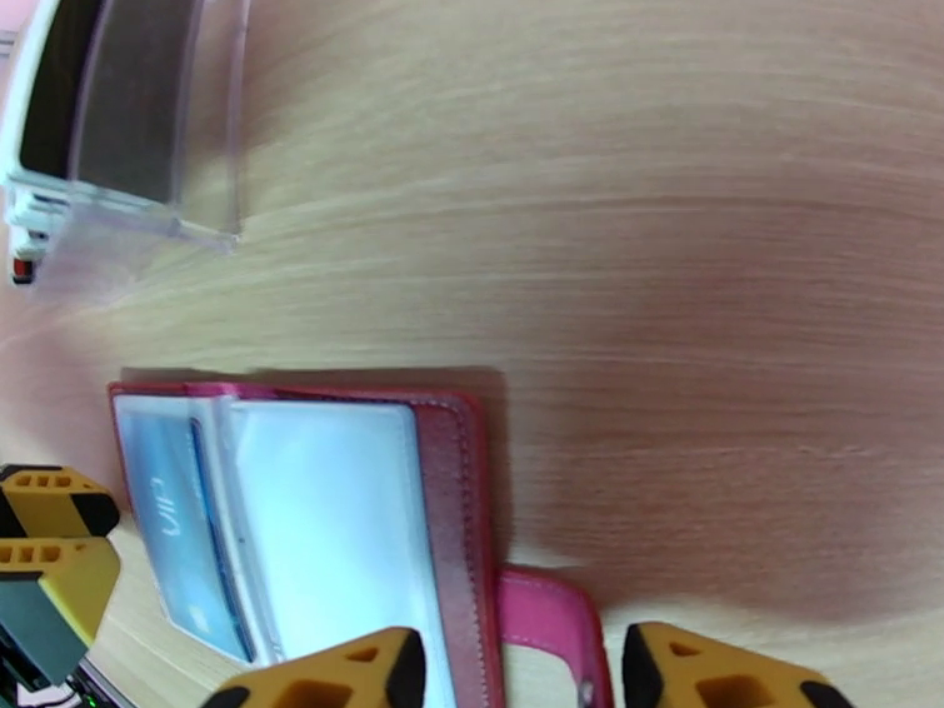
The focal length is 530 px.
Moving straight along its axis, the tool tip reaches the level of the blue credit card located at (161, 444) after 5.7 centimetres.
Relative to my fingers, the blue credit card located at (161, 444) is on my left.
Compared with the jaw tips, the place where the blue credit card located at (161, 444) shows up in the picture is higher.
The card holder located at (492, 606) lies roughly 2.7 centimetres from the fingertips.
